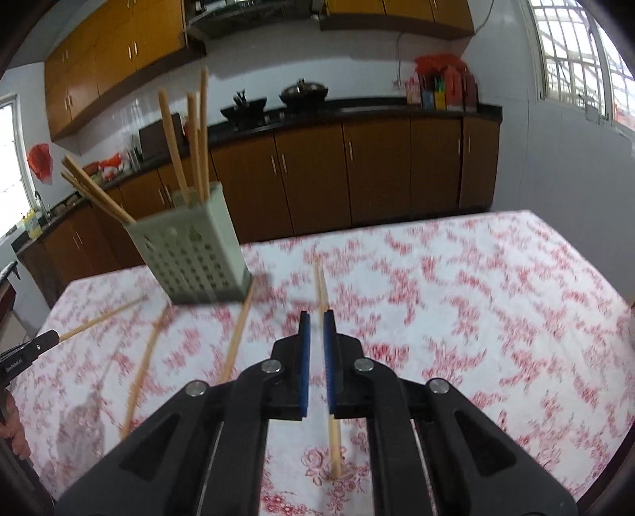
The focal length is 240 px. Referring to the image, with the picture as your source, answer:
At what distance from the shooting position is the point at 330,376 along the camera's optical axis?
0.077m

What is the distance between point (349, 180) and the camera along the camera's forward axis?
4.504 ft

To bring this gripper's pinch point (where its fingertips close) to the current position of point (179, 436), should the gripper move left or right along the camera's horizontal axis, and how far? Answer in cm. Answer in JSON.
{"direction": "left", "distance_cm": 3.8}

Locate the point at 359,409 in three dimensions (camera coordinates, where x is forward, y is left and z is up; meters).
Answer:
(0.067, -0.014, -0.049)

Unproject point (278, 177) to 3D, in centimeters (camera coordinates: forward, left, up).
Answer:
(132.8, 21.8, 46.7)

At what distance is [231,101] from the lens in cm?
147.2

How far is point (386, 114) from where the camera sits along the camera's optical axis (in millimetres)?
1155

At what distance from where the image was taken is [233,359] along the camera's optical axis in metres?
0.233

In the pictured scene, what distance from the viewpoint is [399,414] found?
0.055 meters

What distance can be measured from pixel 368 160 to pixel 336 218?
41.4 centimetres

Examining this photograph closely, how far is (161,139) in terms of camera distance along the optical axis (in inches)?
58.74

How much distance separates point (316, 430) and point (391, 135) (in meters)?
1.425

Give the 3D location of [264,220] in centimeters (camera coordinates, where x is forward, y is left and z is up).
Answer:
(147.8, 32.0, 24.1)

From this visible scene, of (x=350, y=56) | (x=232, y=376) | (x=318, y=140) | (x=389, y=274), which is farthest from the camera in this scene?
(x=350, y=56)

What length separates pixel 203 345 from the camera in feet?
0.825

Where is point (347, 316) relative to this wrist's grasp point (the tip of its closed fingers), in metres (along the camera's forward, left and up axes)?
(0.137, -0.033, -0.028)

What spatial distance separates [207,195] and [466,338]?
30.3cm

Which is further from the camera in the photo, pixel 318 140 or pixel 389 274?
pixel 318 140

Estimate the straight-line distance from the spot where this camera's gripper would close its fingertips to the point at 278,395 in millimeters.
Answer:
62

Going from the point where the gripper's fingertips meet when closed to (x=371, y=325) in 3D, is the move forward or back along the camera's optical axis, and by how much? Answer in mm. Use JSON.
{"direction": "forward", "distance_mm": 122}

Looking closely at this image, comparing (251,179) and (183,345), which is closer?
(183,345)

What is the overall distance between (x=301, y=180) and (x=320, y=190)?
126 mm

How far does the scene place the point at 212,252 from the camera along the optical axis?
0.857ft

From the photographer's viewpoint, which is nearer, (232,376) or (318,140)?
(232,376)

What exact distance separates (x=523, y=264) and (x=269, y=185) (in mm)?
1298

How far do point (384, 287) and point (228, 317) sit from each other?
0.653 feet

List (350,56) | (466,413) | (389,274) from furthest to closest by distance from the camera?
(350,56) → (389,274) → (466,413)
